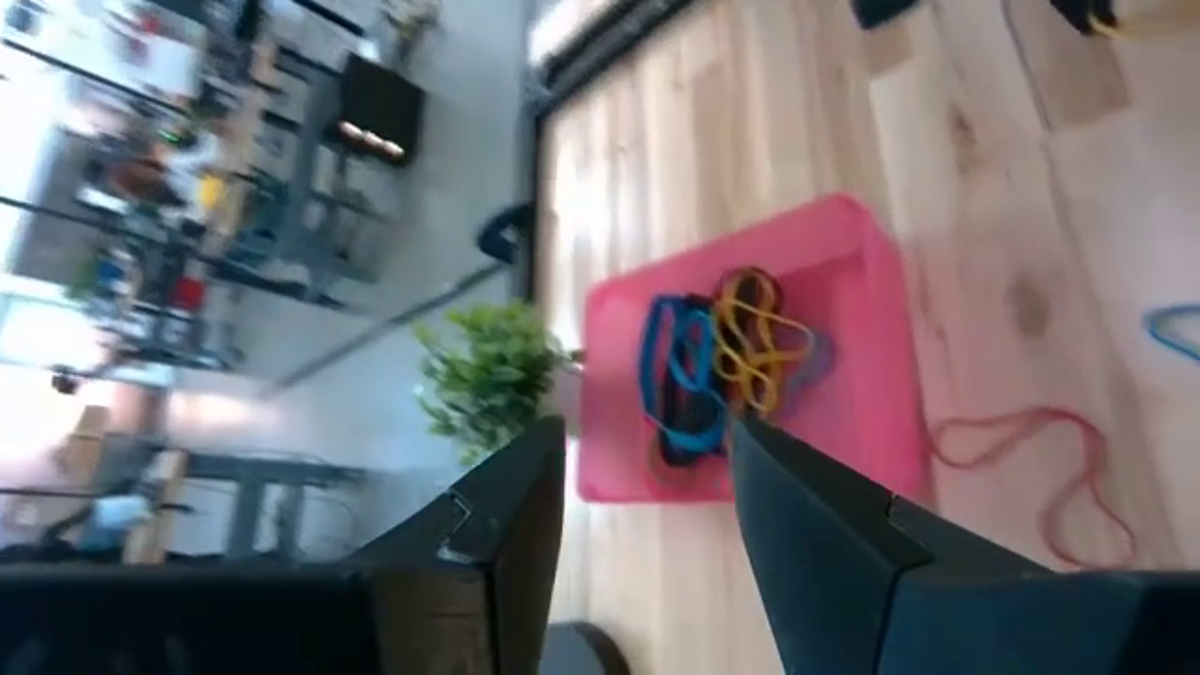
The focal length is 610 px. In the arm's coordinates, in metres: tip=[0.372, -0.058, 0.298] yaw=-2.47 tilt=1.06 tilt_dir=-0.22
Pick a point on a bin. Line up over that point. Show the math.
Bin: pixel (752, 357)
Going straight down, the gripper lands at: (1092, 540)
Offset right in the picture ~ -0.167 m
Offset up in the picture ~ 0.140 m
Picture right, in the arm's axes = (cos(yaw), sin(yaw)) = (cos(-2.47), sin(-2.47)) = (-0.783, -0.622)
Picture up, in the arm's axes = (-sin(yaw), cos(yaw)) = (0.622, -0.783)
Move = offset right * picture right + offset up * picture up = -0.167 * (-0.783, -0.622) + 0.140 * (0.622, -0.783) = (0.218, -0.006) m
Goal = tip + move = (0.372, -0.058) + (0.218, -0.006) = (0.590, -0.064) m
Distance to move = sqrt(0.218**2 + (-0.006)**2) = 0.218 m
Lined up to begin with (within 0.02 m)? 0.218 >= 0.02, so no
